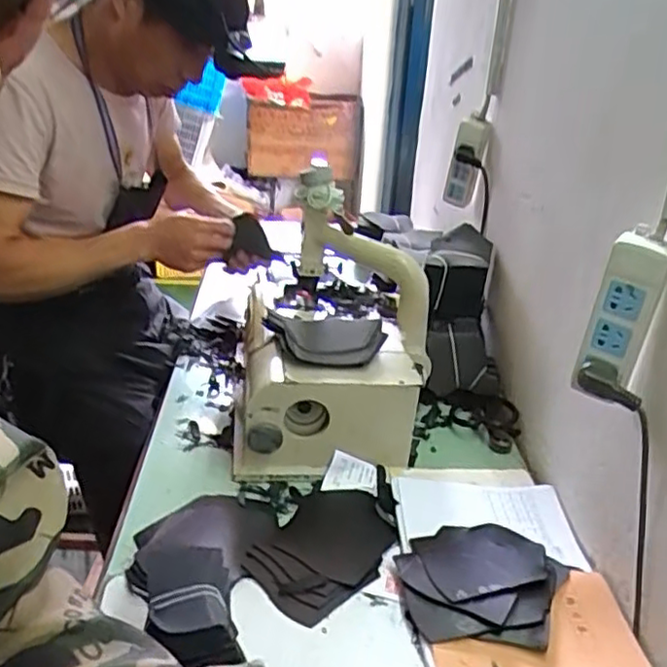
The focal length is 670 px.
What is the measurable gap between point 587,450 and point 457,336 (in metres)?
0.285

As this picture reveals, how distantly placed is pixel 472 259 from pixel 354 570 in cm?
53.5

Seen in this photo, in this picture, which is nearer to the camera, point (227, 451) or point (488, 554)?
point (488, 554)

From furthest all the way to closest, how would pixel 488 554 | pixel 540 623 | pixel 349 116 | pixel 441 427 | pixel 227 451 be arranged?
pixel 349 116 → pixel 441 427 → pixel 227 451 → pixel 488 554 → pixel 540 623

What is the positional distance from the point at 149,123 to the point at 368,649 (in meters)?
0.807

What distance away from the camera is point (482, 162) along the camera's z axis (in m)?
1.083

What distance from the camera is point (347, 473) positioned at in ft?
2.853

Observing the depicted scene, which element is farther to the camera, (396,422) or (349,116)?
(349,116)

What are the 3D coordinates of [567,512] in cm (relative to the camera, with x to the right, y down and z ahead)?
(28.6, 21.9, 82.3)

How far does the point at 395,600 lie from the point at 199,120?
2157 mm

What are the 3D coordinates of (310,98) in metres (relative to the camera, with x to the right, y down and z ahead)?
(-0.083, -0.857, 2.457)

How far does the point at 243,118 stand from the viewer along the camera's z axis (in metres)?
2.612

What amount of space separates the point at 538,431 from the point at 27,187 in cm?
73.5

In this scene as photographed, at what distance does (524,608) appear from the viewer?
2.216 ft

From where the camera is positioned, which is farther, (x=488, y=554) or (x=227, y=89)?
(x=227, y=89)

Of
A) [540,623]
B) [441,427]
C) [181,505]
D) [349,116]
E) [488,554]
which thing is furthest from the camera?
[349,116]

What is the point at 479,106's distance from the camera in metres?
1.125

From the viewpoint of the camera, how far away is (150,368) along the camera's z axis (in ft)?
3.459

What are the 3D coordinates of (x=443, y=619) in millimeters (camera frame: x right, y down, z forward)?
(110, 285, 670)

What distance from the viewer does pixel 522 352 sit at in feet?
3.551

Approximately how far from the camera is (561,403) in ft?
2.821

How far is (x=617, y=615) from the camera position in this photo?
68.9cm

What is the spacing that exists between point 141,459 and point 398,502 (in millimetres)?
339
